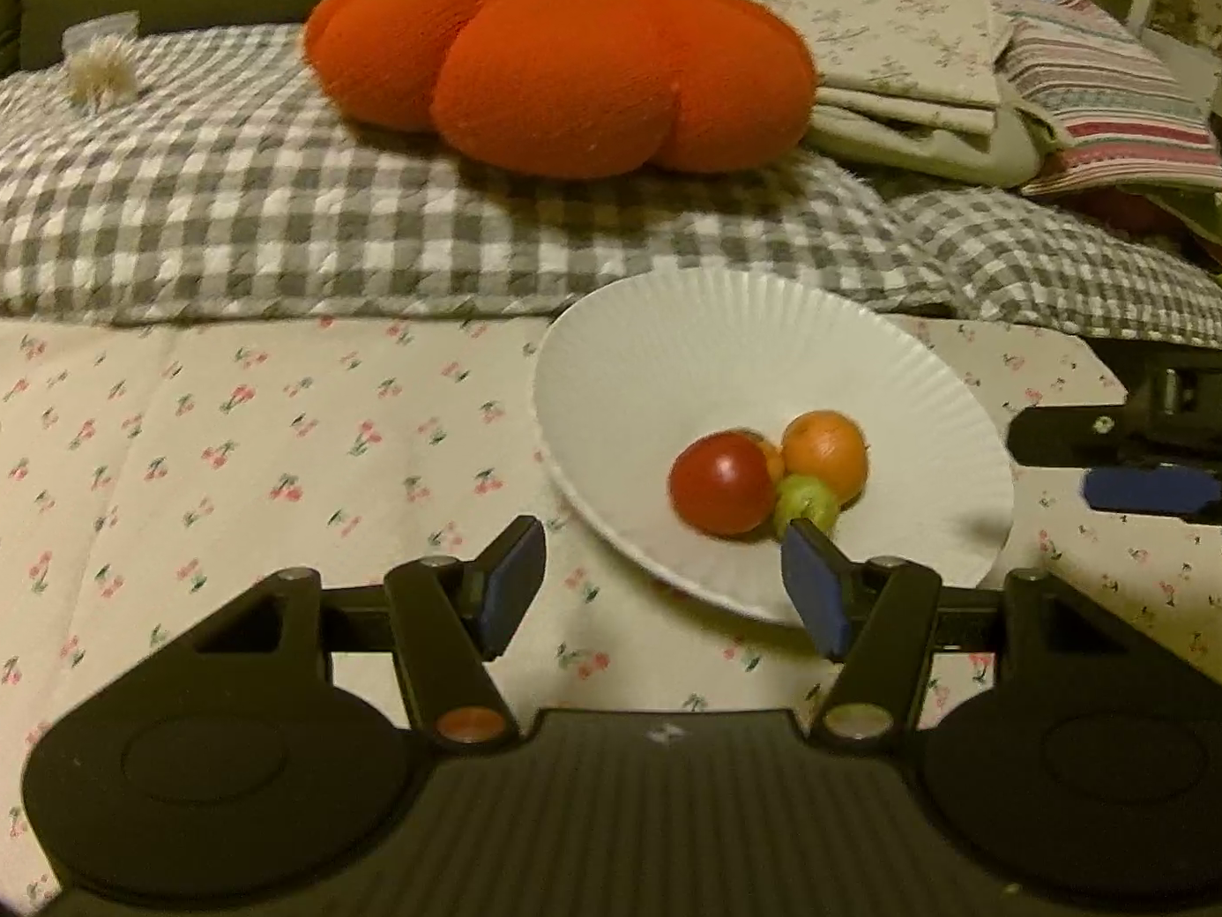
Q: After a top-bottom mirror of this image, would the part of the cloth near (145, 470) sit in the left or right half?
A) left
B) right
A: A
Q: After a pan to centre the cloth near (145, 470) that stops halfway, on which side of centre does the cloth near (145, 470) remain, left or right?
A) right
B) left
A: B
